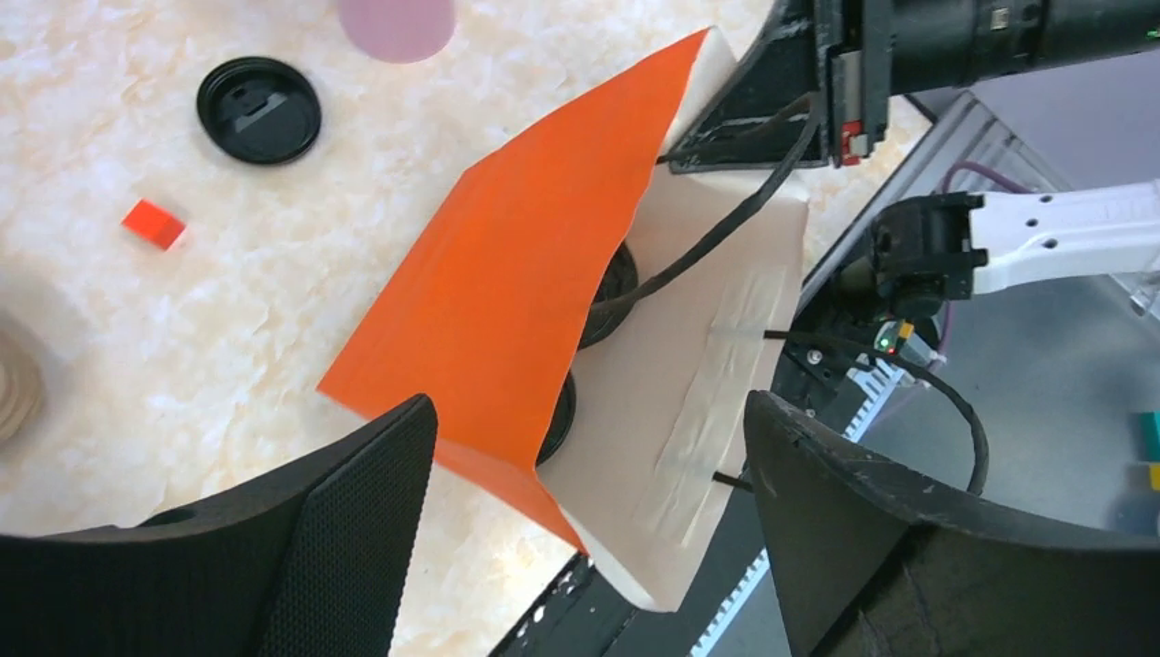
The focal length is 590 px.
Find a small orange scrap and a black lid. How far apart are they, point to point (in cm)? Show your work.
Small orange scrap: at (151, 222), depth: about 44.4 cm
Black lid: at (259, 110), depth: about 49.2 cm
Difference across the image: about 11.7 cm
Depth difference = 49.2 - 44.4 = 4.8 cm
Straight-line distance = sqrt(difference across the image^2 + depth difference^2) = sqrt(11.7^2 + 4.8^2) = 12.6 cm
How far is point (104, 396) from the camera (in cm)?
43.2
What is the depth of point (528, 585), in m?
0.464
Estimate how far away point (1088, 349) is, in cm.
62.9
